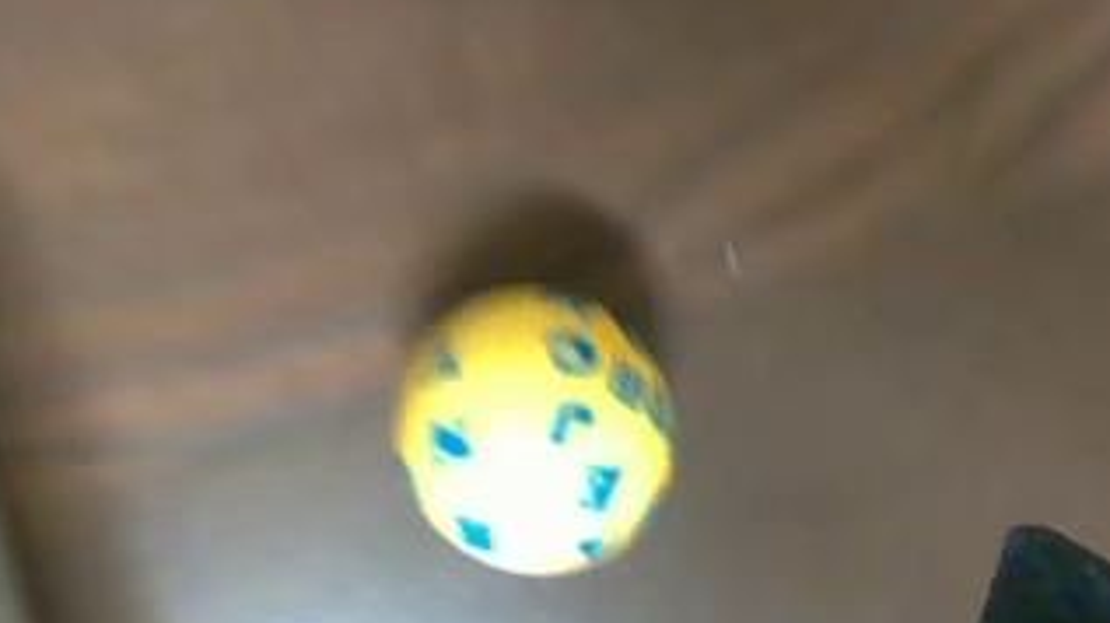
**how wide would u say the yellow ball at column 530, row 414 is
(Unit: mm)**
63 millimeters

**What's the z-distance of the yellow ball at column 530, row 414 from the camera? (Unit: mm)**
248 millimeters

